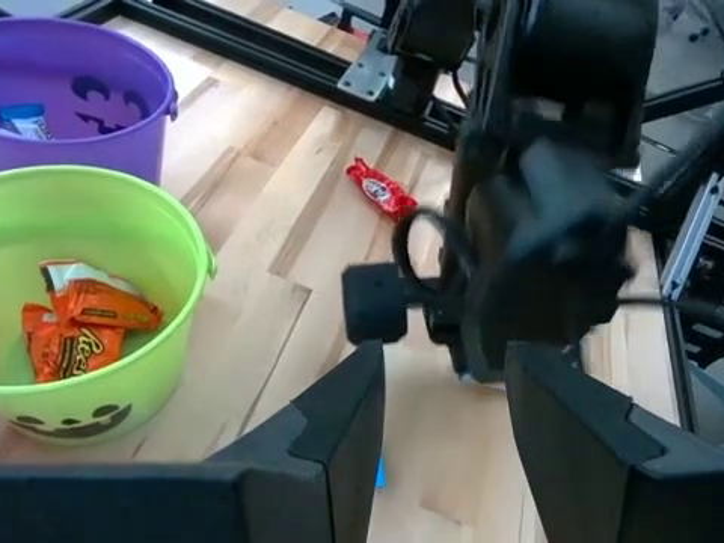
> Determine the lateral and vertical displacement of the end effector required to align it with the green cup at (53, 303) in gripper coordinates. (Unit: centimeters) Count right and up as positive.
[-23.9, -7.0]
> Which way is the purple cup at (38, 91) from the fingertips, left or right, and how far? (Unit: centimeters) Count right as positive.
-30.5
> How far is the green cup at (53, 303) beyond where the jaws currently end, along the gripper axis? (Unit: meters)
0.194
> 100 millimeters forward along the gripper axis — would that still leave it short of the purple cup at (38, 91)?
yes
